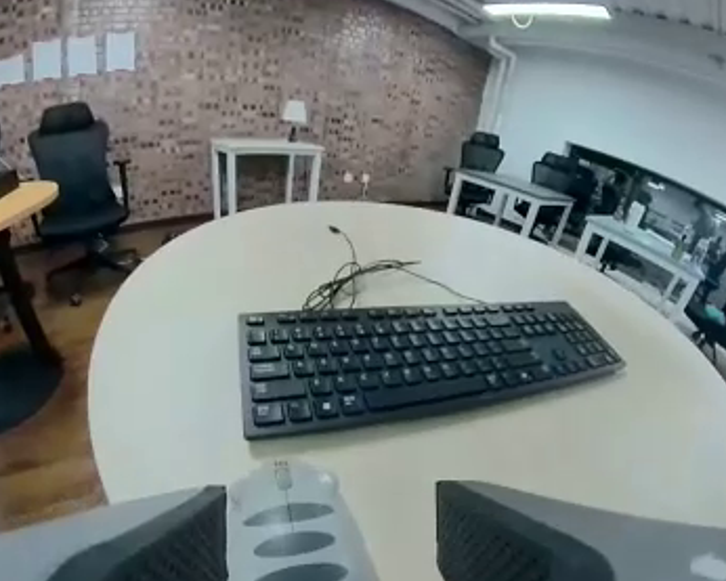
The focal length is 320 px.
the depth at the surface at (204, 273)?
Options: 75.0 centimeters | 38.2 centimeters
38.2 centimeters
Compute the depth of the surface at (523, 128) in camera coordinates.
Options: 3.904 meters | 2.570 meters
3.904 meters
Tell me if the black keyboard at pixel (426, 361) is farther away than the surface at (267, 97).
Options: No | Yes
No
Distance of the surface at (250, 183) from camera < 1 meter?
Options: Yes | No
No
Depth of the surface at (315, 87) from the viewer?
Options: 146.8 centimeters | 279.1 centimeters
279.1 centimeters
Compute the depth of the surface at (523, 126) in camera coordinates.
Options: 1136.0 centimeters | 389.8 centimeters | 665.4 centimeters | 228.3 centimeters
389.8 centimeters
